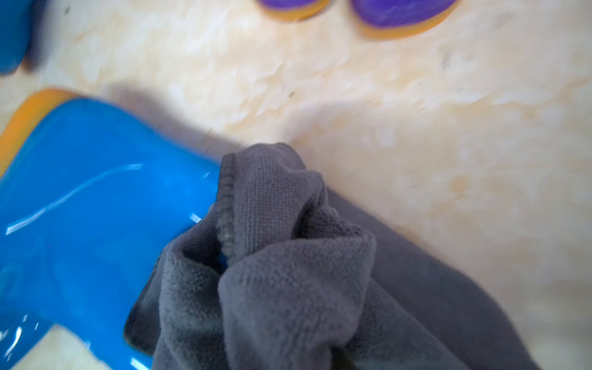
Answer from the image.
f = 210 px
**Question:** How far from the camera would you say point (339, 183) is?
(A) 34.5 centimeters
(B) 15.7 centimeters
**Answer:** (B) 15.7 centimeters

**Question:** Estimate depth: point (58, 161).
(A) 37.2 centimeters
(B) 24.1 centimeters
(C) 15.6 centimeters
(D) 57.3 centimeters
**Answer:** (C) 15.6 centimeters

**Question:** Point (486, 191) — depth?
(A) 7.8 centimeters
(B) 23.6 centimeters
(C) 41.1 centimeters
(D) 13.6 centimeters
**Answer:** (D) 13.6 centimeters

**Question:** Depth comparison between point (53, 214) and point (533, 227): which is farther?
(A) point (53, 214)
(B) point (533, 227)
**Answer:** (A) point (53, 214)

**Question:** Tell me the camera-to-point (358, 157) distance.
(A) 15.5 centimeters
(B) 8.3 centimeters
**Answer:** (A) 15.5 centimeters

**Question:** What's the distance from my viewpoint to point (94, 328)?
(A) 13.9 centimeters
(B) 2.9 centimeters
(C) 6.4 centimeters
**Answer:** (A) 13.9 centimeters

